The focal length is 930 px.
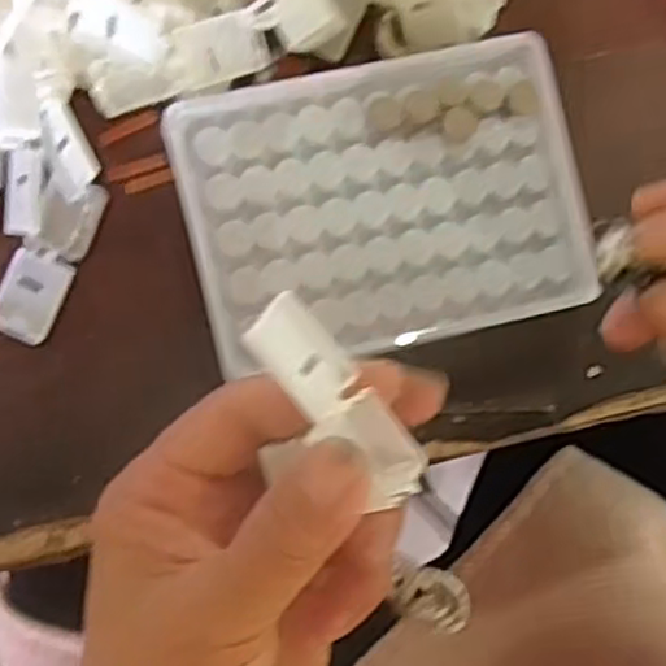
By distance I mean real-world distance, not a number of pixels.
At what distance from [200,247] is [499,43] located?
0.12 metres

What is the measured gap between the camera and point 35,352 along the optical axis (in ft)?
1.05

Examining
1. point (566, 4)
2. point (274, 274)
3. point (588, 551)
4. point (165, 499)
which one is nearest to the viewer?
point (165, 499)

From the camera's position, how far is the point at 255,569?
21.0cm

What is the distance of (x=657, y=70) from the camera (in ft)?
1.15

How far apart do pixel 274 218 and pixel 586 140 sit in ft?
0.40

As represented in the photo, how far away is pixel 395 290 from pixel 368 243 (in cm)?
1.8

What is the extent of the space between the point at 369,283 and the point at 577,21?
0.433 ft

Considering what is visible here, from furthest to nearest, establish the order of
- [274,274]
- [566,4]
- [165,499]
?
[566,4] → [274,274] → [165,499]

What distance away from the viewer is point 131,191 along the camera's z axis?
332 millimetres

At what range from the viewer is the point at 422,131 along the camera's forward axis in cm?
31.6

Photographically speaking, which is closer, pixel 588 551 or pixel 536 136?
pixel 536 136

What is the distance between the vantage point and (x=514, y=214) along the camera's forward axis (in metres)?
0.32

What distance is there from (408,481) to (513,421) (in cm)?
11.8

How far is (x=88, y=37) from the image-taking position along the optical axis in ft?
0.96

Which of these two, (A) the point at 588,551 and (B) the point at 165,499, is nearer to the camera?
(B) the point at 165,499

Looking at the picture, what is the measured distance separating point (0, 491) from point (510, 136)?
8.41 inches

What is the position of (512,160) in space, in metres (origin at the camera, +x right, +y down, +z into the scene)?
(0.062, -0.059, 0.322)

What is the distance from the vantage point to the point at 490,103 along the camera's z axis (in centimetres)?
31.4

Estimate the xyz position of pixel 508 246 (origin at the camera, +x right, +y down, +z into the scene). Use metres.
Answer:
(0.060, -0.029, 0.318)

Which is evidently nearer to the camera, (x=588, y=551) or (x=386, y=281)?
(x=386, y=281)

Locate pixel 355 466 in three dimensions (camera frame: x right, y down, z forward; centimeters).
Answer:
(0.5, 3.0, 20.6)

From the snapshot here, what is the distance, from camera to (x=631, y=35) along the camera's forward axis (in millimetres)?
352
